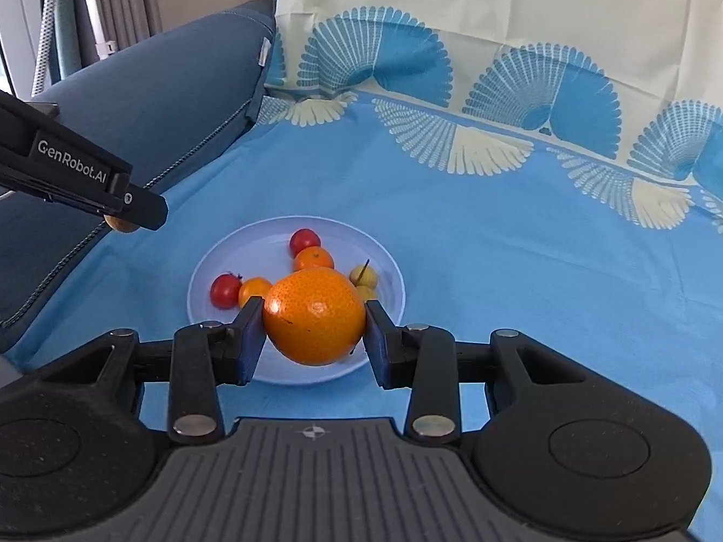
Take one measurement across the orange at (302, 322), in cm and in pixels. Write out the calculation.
Real span ≈ 3.0 cm
Edge pixels: (270, 339), (358, 294)
Apparent span = √((358 − 270)² + (339 − 294)²) = 99 px
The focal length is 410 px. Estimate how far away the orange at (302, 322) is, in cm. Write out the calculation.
Depth = focal length × real span ÷ apparent span = 410 × 3.0 ÷ 99 = 12.4 cm
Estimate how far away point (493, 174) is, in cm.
51.4
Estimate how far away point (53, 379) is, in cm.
6.6
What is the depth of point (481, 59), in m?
0.551
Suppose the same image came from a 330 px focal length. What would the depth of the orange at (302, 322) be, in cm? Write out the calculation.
Depth = focal length × real span ÷ apparent span = 330 × 3.0 ÷ 99 = 10.0 cm
